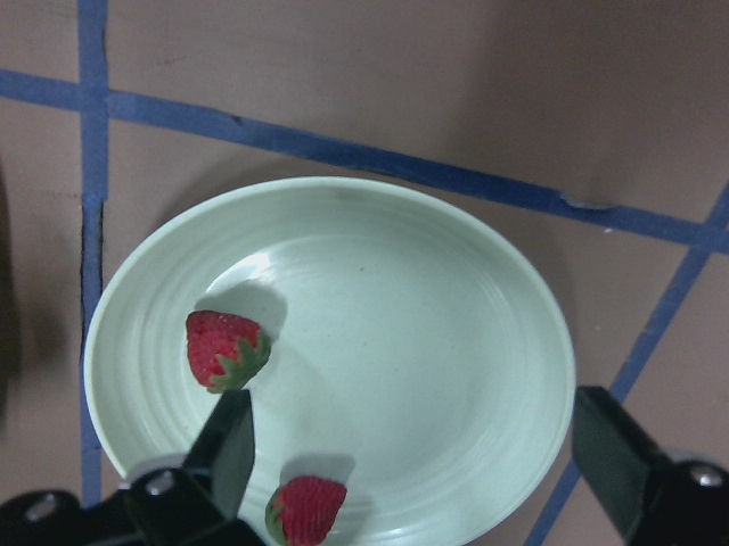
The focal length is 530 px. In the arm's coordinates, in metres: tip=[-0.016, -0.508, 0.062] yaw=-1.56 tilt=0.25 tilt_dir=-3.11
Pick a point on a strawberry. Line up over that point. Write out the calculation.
Strawberry: pixel (229, 346)
Going straight down, the gripper lands at: (403, 296)
Offset right in the picture: about -0.066 m
Offset up in the picture: about -0.006 m
Picture right, in the arm's axes = (cos(yaw), sin(yaw)) = (cos(-1.56), sin(-1.56)) = (0.011, -1.000)
Picture up, in the arm's axes = (-sin(yaw), cos(yaw)) = (1.000, 0.011)
Move = offset right * picture right + offset up * picture up = -0.066 * (0.011, -1.000) + (-0.006) * (1.000, 0.011) = (-0.007, 0.066) m
Target = tip + move = (-0.016, -0.508) + (-0.007, 0.066) = (-0.023, -0.442) m
Length of the move = sqrt((-0.007)^2 + 0.066^2) = 0.066 m
Lined up to begin with (within 0.02 m)? 0.066 >= 0.02, so no
